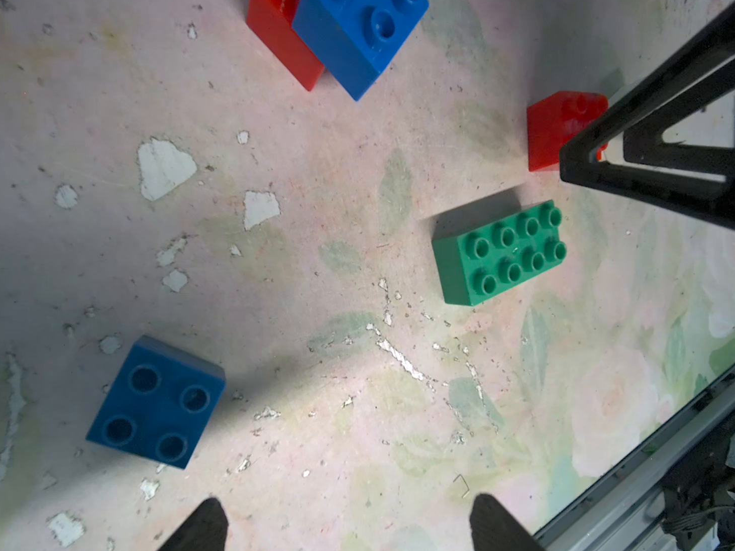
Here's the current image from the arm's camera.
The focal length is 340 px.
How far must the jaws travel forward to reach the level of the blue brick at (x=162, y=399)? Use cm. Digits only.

2

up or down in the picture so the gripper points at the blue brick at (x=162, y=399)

up

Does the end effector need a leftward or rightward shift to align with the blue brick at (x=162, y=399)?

left

